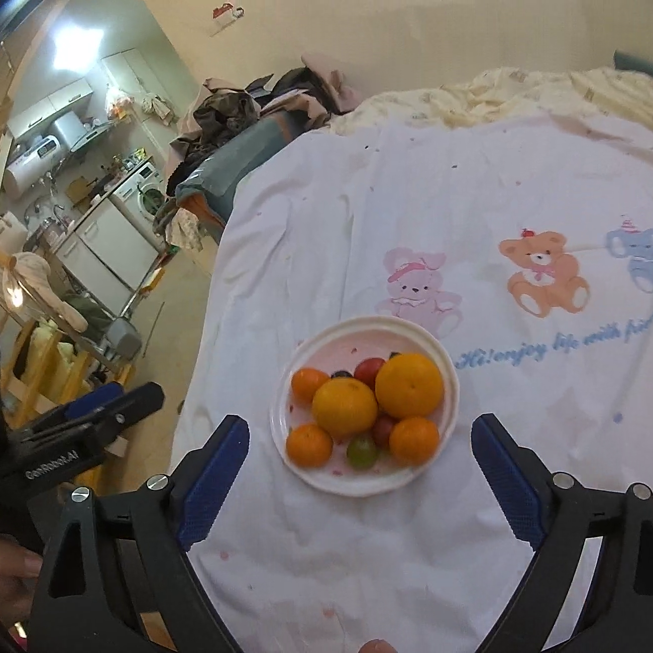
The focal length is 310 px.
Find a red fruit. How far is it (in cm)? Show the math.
Location: (385, 422)
Edge pixels: (377, 445), (388, 415)
Apparent span = sqrt((388 - 377)^2 + (445 - 415)^2) = 32 px
Real span ≈ 3.0 cm
Distance from the camera = focal length * real span / apparent span = 310 * 3.0 / 32 = 29.1 cm
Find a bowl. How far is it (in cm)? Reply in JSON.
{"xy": [345, 343], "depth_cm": 36.5}
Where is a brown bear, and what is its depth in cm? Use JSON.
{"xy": [549, 280], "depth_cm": 31.4}
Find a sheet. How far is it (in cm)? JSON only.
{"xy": [611, 273], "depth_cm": 27.8}
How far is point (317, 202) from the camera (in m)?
0.58
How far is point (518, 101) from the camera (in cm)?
64.8
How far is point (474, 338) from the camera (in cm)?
31.8
